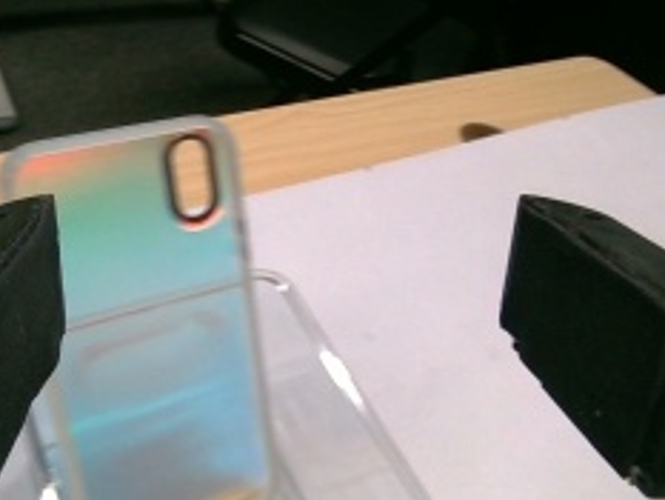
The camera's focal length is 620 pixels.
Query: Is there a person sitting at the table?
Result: No, nobody is in view
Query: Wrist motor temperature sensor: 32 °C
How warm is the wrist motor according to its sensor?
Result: 32 °C
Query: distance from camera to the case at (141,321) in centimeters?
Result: 19.8
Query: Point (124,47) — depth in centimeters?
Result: 157.1
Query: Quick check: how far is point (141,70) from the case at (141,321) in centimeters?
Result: 147.2
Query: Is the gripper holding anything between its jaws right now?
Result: No, it doesn't look like it
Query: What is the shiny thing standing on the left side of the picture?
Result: An iridescent phone case
